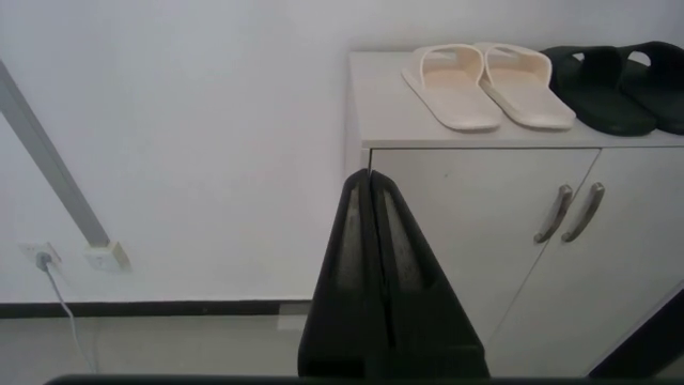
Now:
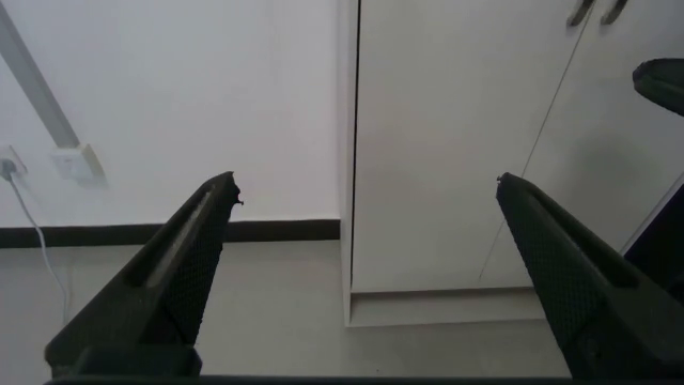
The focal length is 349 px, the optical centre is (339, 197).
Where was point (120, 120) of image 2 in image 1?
[146, 226]
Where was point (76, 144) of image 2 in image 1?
[107, 243]
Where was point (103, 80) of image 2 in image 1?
[133, 199]
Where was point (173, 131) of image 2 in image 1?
[194, 234]
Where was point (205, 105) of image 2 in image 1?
[224, 216]
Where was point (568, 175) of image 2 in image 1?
[535, 320]
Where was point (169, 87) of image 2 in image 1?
[192, 204]
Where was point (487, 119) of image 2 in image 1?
[469, 291]
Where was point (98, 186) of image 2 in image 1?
[124, 272]
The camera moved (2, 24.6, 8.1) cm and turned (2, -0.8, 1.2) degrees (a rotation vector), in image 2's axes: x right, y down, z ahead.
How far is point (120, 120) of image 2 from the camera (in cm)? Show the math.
Same point in image 1: (146, 226)
Lens distortion: small
Without the rotation = (146, 226) rotated by (-2, 0.8, -1.2) degrees = (152, 242)
Shift in y = 242 − 120 = 122 px
Pixels from centre = 242 − 197 = 45 px
Depth = (focal length × move down − pixels from centre × move ahead) / shift = (349 × 24.6 − 45 × 8.1) / 122 = (8585.4 − 364.5) / 122 = 8220.9 / 122 = 67.4 cm
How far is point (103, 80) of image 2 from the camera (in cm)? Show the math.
Same point in image 1: (133, 199)
Lens distortion: small
Without the rotation = (133, 199) rotated by (-2, 0.8, -1.2) degrees = (140, 215)
Shift in y = 215 − 80 = 135 px
Pixels from centre = 215 − 197 = 18 px
Depth = (focal length × move down − pixels from centre × move ahead) / shift = (349 × 24.6 − 18 × 8.1) / 135 = (8585.4 − 145.8) / 135 = 8439.6 / 135 = 62.5 cm
